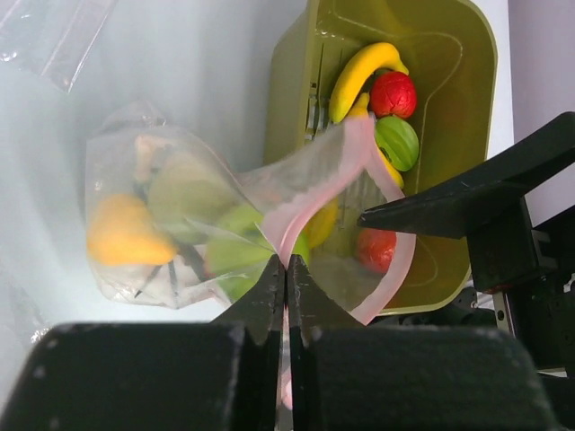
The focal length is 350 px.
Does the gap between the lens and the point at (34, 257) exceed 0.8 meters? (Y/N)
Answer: N
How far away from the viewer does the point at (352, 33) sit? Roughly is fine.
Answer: ~0.51 meters
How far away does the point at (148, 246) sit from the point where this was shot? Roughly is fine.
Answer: ~0.39 meters
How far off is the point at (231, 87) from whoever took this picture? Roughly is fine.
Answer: ~0.47 meters
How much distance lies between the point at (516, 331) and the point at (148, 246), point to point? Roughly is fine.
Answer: ~0.34 meters
